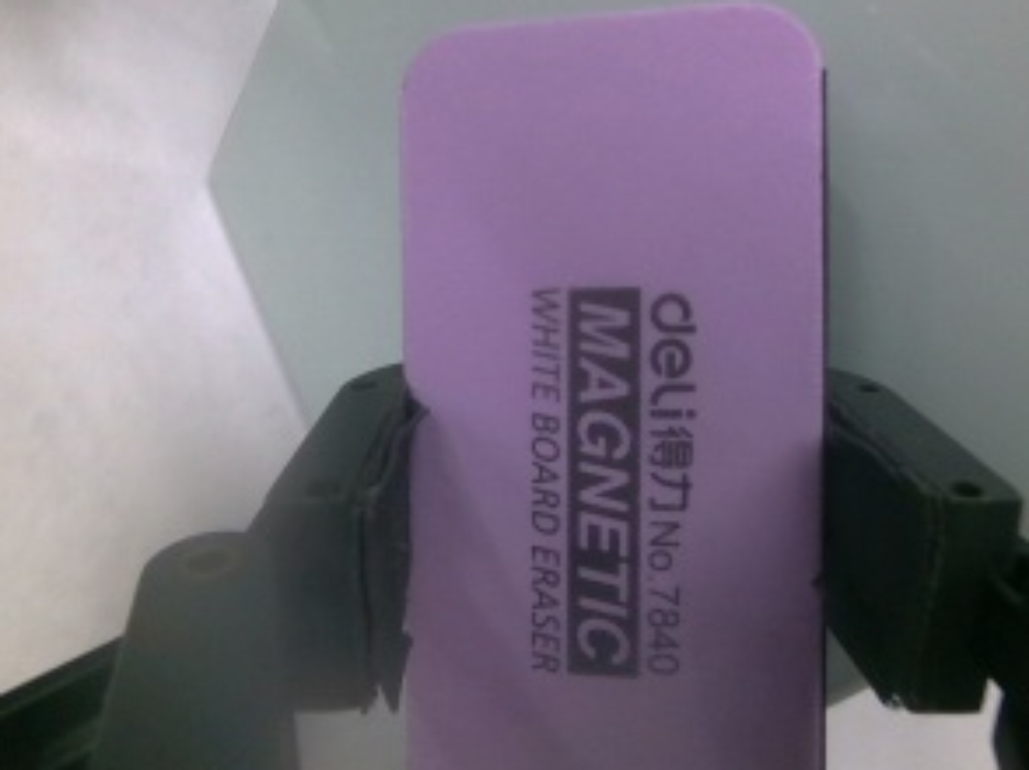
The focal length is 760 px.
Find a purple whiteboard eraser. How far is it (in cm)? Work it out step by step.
Position in the image: (614, 134)
Endpoints: (423, 401), (822, 398)
Apparent span = √((822 - 423)² + (401 - 398)²) = 399 px
Actual span ≈ 4.6 cm
Depth = focal length × actual span / apparent span = 760 × 4.6 / 399 = 8.8 cm
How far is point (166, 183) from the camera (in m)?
0.24
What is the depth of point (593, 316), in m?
0.09
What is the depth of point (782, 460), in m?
0.08
